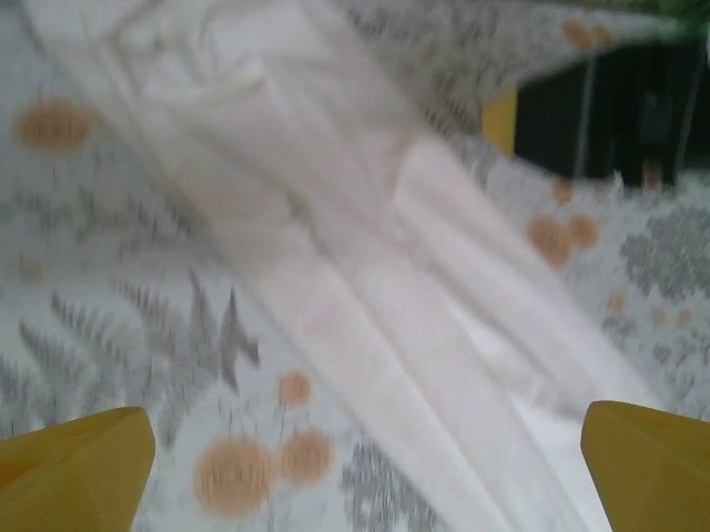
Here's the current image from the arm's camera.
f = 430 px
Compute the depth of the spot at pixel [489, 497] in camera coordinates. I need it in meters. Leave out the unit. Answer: 0.275
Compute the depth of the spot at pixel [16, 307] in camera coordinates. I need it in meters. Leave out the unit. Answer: 0.230
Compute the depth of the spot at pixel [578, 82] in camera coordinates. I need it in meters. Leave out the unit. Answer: 0.191
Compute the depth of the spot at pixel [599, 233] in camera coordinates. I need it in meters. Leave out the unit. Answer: 0.380
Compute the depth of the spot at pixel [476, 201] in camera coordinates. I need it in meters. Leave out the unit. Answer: 0.348
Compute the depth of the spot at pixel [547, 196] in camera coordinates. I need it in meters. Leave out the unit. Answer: 0.375
